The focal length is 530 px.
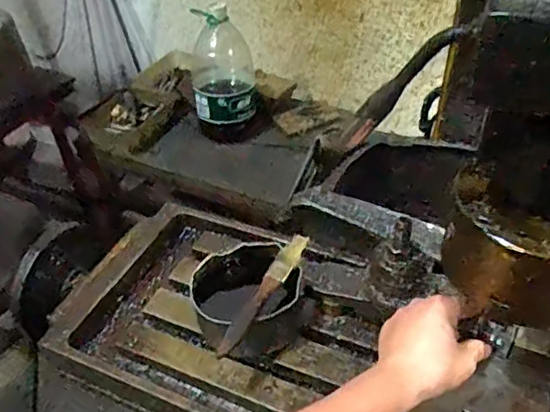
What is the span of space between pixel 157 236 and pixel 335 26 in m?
1.234

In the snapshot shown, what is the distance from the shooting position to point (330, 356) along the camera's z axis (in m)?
0.518

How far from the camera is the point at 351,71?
175.3 cm

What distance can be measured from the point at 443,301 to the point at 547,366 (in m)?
0.116

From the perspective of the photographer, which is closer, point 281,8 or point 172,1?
point 281,8

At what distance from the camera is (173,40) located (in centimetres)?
205.4

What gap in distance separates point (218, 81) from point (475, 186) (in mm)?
1208

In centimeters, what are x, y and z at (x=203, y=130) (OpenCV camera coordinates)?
(-20.5, -21.6, 152.1)

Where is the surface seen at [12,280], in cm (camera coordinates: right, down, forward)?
(-79.0, 22.3, 160.6)

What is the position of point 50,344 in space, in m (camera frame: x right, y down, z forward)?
(-0.229, 0.142, 0.545)

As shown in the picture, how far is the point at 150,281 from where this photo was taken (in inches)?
25.08

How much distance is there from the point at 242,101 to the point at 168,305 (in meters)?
1.034

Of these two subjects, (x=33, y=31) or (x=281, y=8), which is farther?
(x=33, y=31)

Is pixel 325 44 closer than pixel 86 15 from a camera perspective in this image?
Yes

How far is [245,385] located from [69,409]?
3.659ft

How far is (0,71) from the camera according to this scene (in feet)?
4.441

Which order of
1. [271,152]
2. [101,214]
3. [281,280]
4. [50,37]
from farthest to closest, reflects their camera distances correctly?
[50,37] → [101,214] → [271,152] → [281,280]

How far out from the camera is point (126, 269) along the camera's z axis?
62.5 cm

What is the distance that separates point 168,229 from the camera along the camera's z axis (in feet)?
2.218

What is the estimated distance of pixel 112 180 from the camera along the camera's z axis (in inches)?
68.39

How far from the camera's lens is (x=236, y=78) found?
4.946 feet

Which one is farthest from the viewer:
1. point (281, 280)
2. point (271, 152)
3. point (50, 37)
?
point (50, 37)

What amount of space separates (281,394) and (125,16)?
6.176ft
